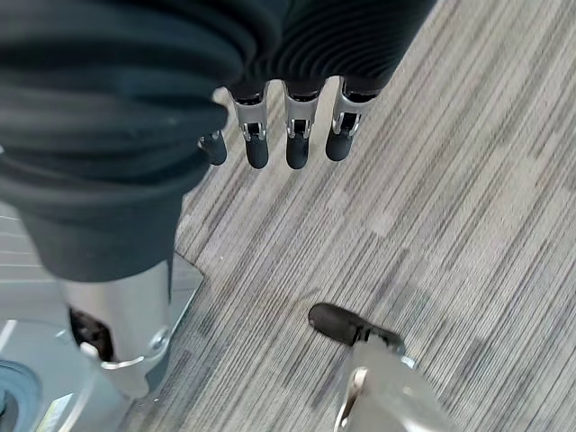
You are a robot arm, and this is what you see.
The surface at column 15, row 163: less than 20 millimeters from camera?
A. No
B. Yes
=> A
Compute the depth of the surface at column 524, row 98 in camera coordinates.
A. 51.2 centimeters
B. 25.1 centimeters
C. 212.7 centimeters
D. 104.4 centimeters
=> A
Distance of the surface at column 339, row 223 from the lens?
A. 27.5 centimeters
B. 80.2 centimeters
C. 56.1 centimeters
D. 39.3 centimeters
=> C
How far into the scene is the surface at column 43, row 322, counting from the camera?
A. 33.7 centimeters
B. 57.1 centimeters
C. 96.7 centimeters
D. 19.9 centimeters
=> A
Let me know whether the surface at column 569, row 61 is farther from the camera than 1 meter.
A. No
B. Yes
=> A
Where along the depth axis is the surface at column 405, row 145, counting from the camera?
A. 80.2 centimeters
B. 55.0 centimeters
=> B
